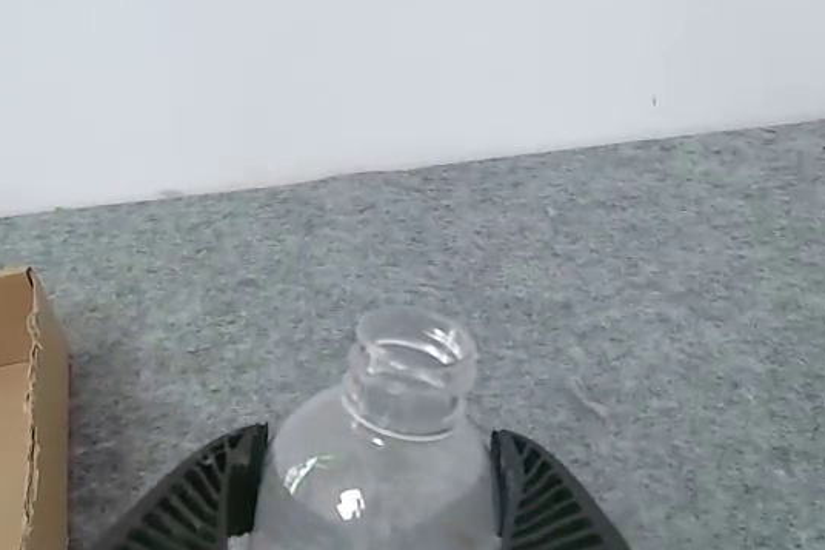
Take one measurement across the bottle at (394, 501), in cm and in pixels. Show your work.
Physical size: about 4.1 cm
Edge pixels: (261, 480), (494, 518)
Size in pixels = sqrt((494 - 261)^2 + (518 - 480)^2) = 236 px
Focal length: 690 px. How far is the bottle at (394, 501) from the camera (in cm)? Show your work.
Distance = focal length * physical size / size in pixels = 690 * 4.1 / 236 = 12.0 cm
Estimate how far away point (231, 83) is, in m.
0.463
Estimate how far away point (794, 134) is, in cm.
56.6
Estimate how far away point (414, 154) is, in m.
0.526
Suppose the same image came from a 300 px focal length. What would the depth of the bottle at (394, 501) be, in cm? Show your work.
Distance = focal length * physical size / size in pixels = 300 * 4.1 / 236 = 5.2 cm
